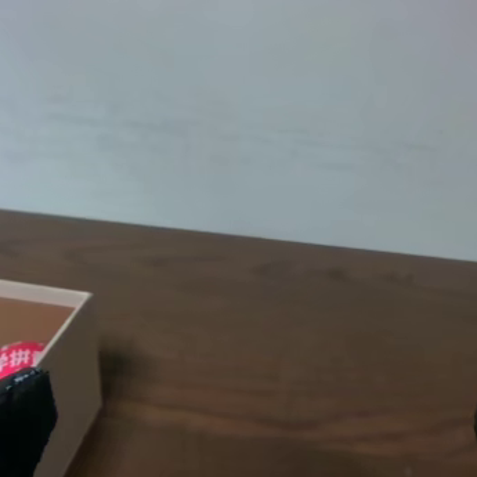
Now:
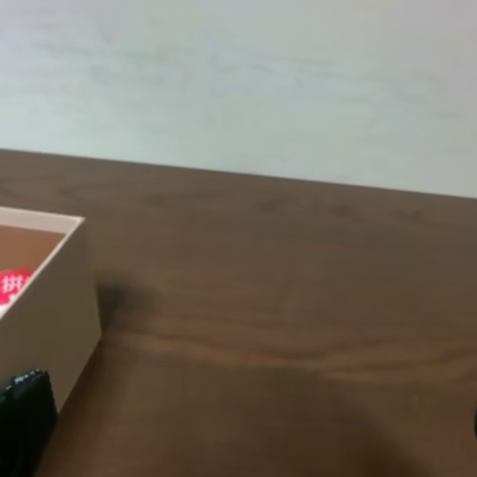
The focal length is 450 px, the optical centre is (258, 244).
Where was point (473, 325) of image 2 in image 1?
[467, 393]
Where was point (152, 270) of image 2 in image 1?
[153, 335]
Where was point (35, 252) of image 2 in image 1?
[42, 324]
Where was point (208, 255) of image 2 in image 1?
[207, 319]
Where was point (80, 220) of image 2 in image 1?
[88, 295]
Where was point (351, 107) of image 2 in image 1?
[345, 175]
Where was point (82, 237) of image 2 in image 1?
[89, 310]
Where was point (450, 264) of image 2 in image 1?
[443, 329]
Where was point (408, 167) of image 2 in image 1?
[401, 231]
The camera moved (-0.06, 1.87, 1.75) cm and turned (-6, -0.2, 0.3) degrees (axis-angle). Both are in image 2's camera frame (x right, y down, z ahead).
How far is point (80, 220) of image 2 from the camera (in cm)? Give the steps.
Same point in image 1: (88, 295)
Lens distortion: small
Corrected for the turn = (88, 295) rotated by (6, 0.2, -0.3) degrees = (91, 249)
Shift in y = 249 − 220 = 29 px
Pixels from centre = 249 − 244 = 5 px
Depth = (focal length × move down − pixels from centre × move ahead) / shift = (450 × 1.87 − 5 × 1.75) / 29 = (841.5 − 8.75) / 29 = 832.75 / 29 = 28.7 cm
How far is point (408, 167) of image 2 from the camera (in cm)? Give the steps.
Same point in image 1: (401, 231)
Lens distortion: small
Corrected for the turn = (401, 231) rotated by (6, 0.2, -0.3) degrees = (404, 183)
Shift in y = 183 − 167 = 16 px
Pixels from centre = 183 − 244 = -61 px
Depth = (focal length × move down − pixels from centre × move ahead) / shift = (450 × 1.87 − (-61) × 1.75) / 16 = (841.5 − (-106.75)) / 16 = 948.25 / 16 = 59.3 cm
